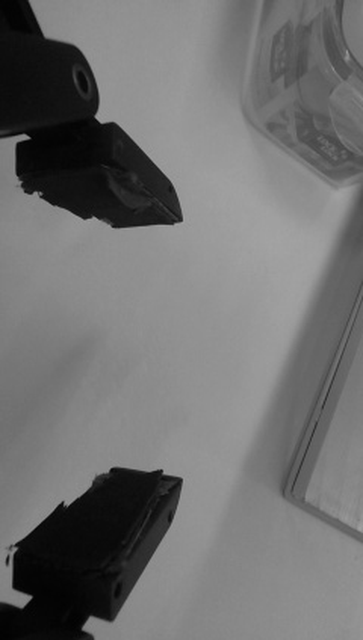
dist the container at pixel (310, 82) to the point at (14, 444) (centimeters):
23.0
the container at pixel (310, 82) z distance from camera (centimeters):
17.2
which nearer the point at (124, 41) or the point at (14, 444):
point at (14, 444)
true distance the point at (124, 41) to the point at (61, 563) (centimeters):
22.0
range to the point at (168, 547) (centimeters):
17.6
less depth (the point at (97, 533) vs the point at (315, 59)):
point at (97, 533)
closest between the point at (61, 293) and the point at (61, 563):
point at (61, 563)
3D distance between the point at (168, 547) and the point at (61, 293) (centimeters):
14.5
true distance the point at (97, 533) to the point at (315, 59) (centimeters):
22.0
